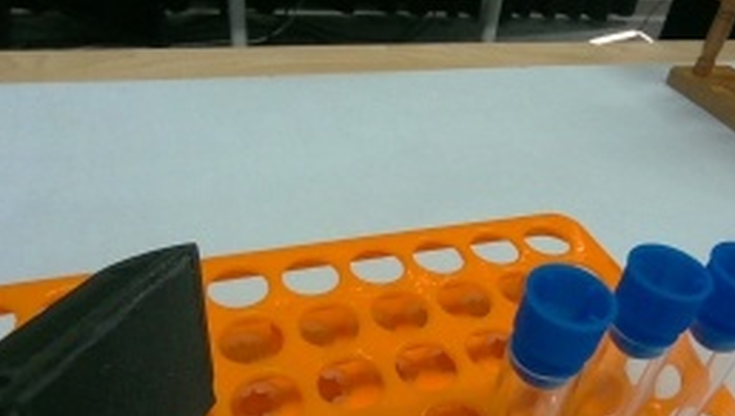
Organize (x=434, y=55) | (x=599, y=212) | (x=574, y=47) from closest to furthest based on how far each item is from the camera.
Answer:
(x=599, y=212)
(x=434, y=55)
(x=574, y=47)

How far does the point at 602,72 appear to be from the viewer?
0.505 metres

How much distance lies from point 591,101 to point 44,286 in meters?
0.387

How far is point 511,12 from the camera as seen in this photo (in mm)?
2477

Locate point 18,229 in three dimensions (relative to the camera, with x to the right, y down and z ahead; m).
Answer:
(-0.149, 0.010, 0.288)

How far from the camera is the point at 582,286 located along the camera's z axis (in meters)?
0.106

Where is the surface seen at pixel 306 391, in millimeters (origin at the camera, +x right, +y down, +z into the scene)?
(-16, 49, 165)

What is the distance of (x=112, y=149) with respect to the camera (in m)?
0.344

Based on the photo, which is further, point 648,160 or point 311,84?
point 311,84

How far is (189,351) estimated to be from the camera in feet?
0.270

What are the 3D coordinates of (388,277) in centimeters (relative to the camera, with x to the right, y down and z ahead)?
(1.0, 3.1, 27.8)

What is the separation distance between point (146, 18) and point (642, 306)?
5.659 ft

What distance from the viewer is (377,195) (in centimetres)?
33.0

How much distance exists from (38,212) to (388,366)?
0.200 m

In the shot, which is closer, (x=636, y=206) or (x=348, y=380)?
(x=348, y=380)

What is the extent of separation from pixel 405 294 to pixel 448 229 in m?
0.039

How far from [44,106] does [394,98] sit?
204 millimetres

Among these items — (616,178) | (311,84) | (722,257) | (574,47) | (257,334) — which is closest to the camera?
(722,257)

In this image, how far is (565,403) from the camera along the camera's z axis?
4.46 inches

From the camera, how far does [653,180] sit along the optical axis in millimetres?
368

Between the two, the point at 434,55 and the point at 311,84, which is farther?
the point at 434,55

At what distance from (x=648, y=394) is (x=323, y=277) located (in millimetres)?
170

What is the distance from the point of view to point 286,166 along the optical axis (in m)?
0.345
